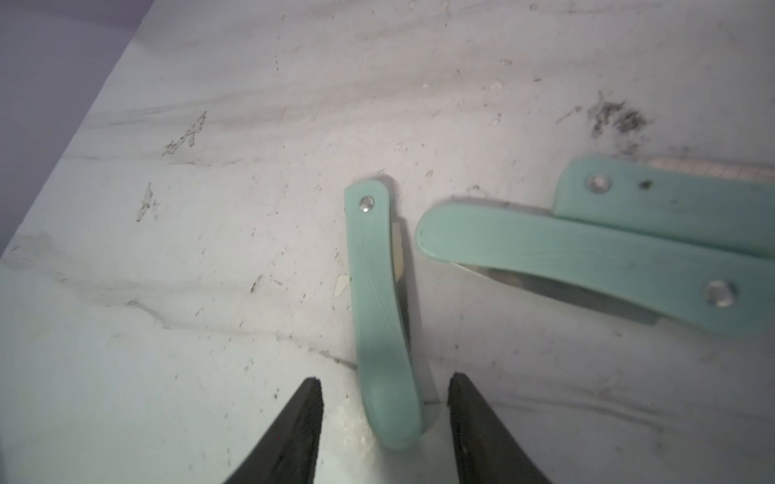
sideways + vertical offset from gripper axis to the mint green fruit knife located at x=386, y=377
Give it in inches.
Right 0.0 inches / up 0.1 inches.
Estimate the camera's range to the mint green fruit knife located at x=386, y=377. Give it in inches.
3.8 inches.
